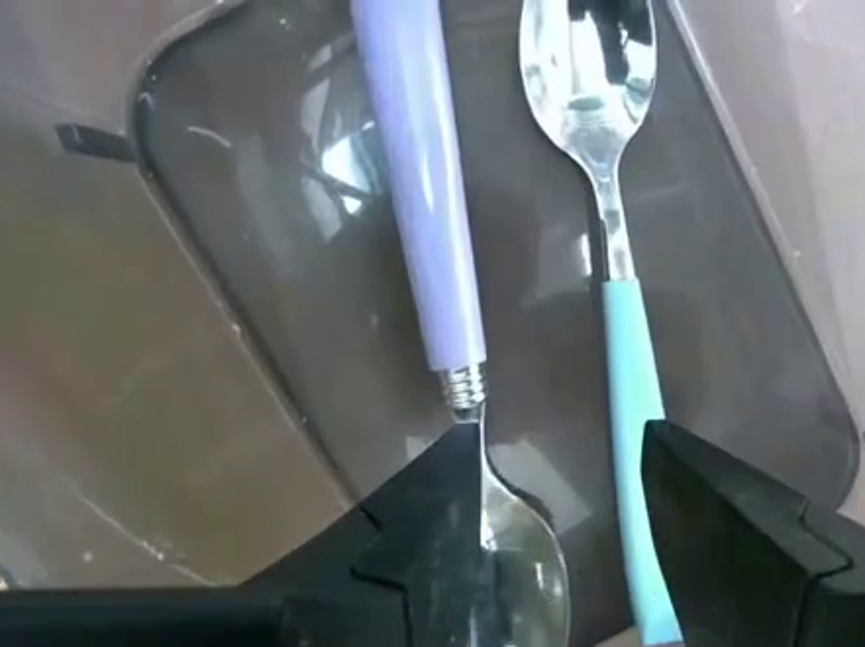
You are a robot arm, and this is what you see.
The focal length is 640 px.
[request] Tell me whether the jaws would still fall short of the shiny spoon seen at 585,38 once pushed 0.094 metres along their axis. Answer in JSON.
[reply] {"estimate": false}
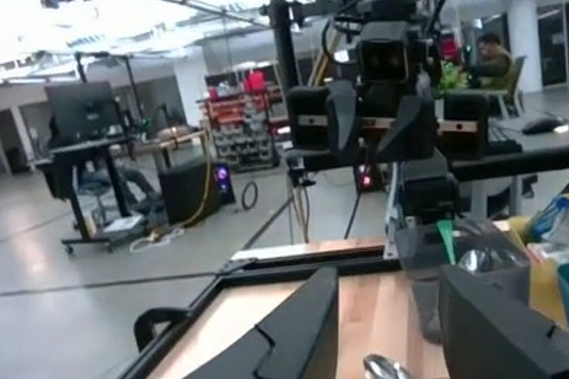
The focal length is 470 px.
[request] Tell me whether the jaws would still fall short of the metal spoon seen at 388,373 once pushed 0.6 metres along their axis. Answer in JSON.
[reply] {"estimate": false}
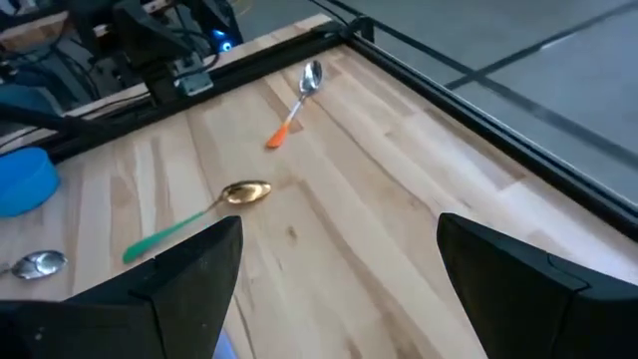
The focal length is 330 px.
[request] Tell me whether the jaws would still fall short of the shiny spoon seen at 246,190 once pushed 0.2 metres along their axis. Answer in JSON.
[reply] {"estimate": true}
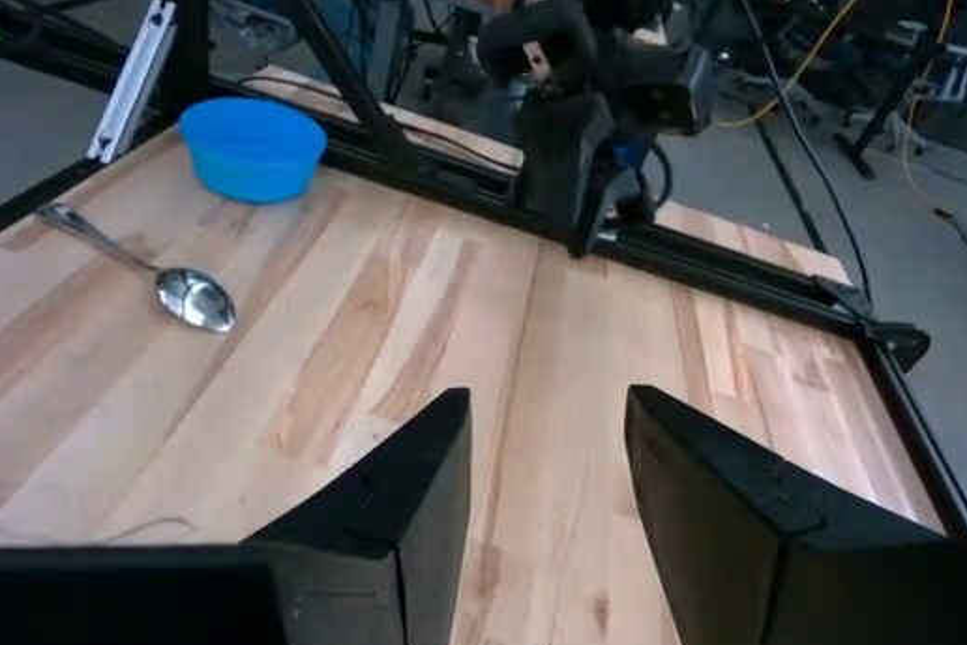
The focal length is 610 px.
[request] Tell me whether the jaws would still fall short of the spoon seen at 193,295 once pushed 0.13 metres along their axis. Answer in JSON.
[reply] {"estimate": true}
